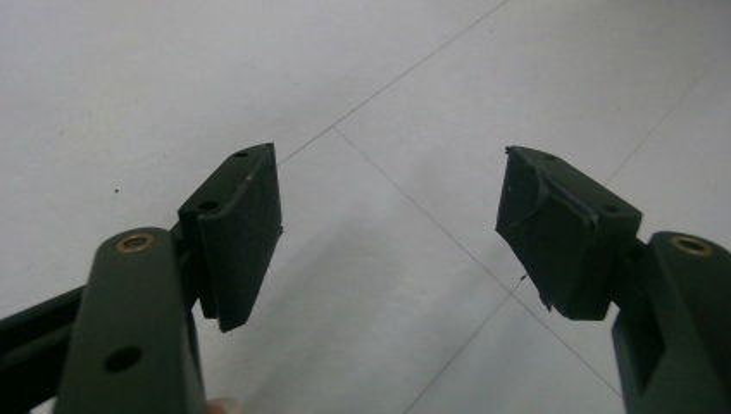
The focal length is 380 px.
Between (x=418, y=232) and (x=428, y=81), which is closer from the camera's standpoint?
(x=418, y=232)

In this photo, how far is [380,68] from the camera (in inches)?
6.57

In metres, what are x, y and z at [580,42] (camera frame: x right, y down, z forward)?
(0.103, -0.079, 0.178)

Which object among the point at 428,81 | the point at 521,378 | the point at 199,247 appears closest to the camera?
the point at 199,247

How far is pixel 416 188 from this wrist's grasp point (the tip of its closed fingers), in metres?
0.038

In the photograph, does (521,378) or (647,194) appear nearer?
(521,378)

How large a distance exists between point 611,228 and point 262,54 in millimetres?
153

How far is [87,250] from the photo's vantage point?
0.420 feet

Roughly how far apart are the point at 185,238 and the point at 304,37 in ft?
0.418

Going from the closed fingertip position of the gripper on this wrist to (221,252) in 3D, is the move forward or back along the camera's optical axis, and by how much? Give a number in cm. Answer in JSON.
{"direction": "back", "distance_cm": 2.9}

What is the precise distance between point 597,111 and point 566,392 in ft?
0.380

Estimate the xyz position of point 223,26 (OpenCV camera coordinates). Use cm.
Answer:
(-6.7, -8.4, 17.4)

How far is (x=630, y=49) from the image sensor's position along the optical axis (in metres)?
0.177

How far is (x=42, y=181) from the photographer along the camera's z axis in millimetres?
138

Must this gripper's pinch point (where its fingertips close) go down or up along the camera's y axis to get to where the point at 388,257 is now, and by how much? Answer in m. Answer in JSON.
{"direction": "down", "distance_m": 0.022}

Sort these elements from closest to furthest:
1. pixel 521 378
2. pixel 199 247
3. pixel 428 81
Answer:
pixel 199 247
pixel 521 378
pixel 428 81

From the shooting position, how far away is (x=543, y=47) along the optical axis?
0.176 m

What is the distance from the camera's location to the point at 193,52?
167 mm

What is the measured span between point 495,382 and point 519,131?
0.319 feet

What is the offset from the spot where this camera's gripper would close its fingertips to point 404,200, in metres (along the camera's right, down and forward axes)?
(0.010, 0.002, 0.032)

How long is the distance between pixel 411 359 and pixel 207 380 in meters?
0.063

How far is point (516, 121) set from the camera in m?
0.157

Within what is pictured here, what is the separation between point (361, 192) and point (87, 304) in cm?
9.4

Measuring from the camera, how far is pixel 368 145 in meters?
0.150

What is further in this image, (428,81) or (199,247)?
(428,81)

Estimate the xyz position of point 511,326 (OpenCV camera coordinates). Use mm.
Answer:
(48, 39, 122)

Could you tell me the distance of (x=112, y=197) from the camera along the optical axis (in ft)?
0.447
